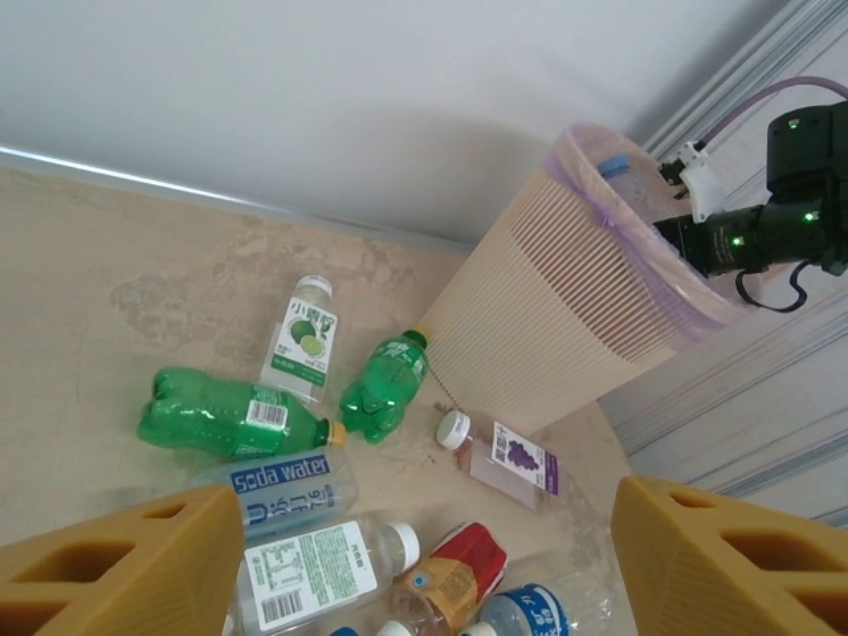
What is the separation between the fingertips and the beige bin at column 555, row 318, in meters?
0.443 m

